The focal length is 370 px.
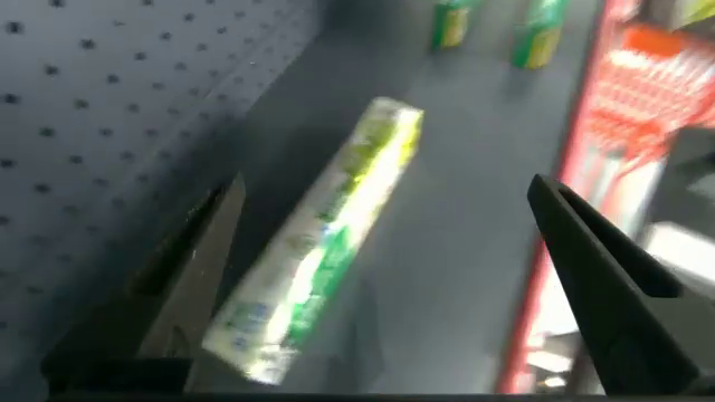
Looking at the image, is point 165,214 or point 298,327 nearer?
point 298,327

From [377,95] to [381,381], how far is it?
0.269 m

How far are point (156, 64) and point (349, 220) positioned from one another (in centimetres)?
17.0

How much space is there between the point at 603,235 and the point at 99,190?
284 mm

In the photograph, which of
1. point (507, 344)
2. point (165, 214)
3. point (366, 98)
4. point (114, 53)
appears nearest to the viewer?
point (114, 53)

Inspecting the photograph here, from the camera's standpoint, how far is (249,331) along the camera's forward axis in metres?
0.202

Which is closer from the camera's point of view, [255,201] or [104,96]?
[104,96]

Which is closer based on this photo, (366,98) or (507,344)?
(507,344)

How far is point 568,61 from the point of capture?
41.4 centimetres

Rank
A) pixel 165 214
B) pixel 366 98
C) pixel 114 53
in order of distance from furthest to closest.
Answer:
pixel 366 98 > pixel 165 214 > pixel 114 53

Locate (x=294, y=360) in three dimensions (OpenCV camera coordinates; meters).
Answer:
(-0.039, 0.101, 0.243)

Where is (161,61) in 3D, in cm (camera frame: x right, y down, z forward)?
(-13.3, -10.0, 25.2)

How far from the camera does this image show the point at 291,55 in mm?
394

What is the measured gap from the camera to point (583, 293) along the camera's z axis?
9.5 cm

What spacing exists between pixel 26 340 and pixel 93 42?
19.6cm

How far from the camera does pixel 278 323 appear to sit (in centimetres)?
20.5

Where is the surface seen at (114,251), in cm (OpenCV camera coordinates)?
(-18.2, 3.4, 27.8)

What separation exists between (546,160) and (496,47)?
0.171 metres

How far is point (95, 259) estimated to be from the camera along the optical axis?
0.873 feet

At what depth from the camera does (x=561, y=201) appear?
0.355ft

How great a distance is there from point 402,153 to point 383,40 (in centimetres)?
20.1

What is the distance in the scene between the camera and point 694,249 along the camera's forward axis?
436 mm

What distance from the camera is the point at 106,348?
2.56 inches
